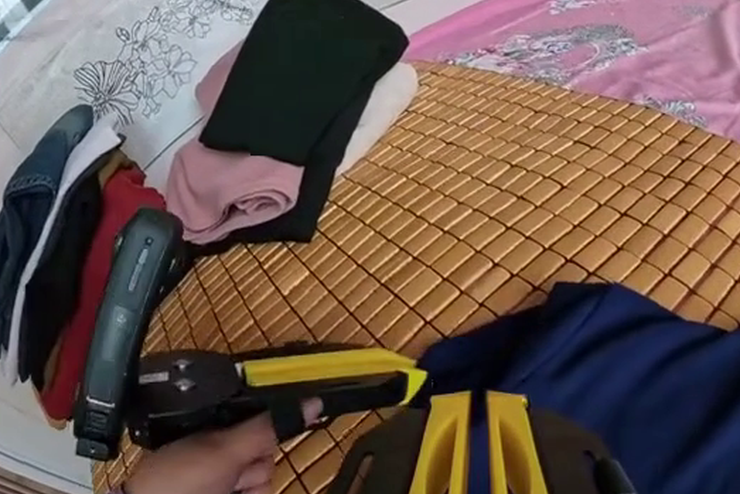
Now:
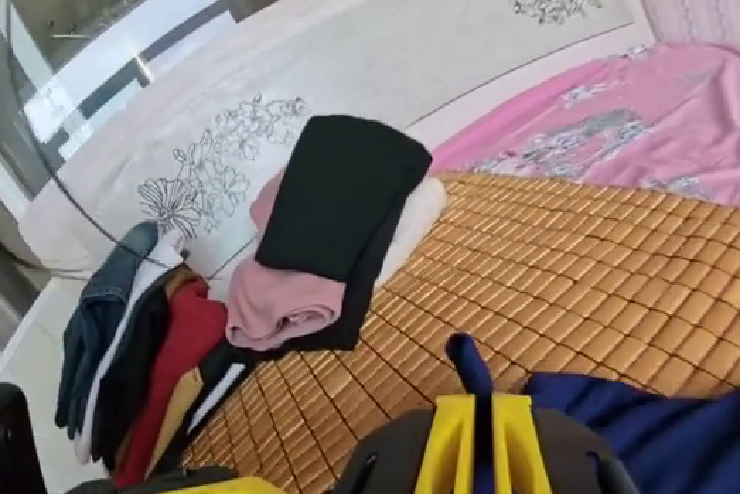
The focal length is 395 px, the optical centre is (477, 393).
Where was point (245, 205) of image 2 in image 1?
[190, 86]
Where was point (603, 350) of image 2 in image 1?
[594, 260]
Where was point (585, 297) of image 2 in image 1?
[574, 204]
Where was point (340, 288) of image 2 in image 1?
[297, 172]
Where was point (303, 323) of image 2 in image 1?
[253, 211]
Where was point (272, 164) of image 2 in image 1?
[225, 42]
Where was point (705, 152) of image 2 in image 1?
[701, 81]
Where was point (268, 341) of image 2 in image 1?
[211, 233]
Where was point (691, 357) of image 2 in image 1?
[685, 279]
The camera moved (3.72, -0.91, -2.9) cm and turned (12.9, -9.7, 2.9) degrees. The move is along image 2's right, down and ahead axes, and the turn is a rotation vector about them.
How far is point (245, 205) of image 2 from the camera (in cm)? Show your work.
Match in image 1: (190, 86)
Lens distortion: too large to triangulate
Estimated depth ≈ 74.8 cm
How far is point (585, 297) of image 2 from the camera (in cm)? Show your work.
Match in image 1: (574, 204)
Lens distortion: too large to triangulate
Estimated depth ≈ 40.5 cm
